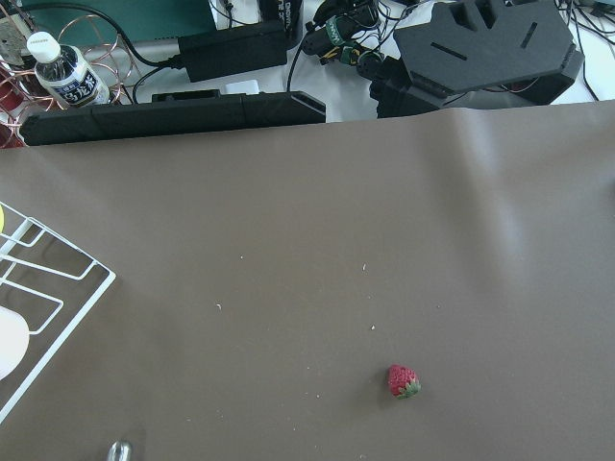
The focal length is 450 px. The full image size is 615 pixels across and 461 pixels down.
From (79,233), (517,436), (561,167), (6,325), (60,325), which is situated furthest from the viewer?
(561,167)

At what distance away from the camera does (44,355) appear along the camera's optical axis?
0.49 metres

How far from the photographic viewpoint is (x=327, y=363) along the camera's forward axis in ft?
1.63

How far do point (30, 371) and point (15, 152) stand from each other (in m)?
0.28

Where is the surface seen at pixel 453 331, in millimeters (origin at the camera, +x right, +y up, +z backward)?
(165, -113, -510)

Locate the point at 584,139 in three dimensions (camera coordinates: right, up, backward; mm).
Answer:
(369, 125, -595)

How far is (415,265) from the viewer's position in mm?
535

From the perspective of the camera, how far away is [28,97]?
2.212ft

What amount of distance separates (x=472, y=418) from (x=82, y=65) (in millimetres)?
605

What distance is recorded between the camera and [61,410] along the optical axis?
477mm

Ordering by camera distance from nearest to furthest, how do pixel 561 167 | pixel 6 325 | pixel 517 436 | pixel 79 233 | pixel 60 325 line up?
1. pixel 6 325
2. pixel 517 436
3. pixel 60 325
4. pixel 79 233
5. pixel 561 167

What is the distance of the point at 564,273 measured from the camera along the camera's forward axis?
53.4 cm

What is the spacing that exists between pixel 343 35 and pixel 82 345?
1.806ft

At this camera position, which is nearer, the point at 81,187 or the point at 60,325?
the point at 60,325

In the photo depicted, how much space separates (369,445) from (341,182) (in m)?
0.30

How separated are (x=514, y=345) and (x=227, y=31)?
0.59 meters

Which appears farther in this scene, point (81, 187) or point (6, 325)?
point (81, 187)

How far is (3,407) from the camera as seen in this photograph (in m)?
0.48

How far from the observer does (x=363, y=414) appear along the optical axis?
0.48 meters

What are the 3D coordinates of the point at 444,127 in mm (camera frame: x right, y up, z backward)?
(181, 141, -595)

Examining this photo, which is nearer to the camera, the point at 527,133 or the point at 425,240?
the point at 425,240

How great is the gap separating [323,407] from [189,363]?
0.506 feet

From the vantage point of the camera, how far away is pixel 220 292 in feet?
1.71
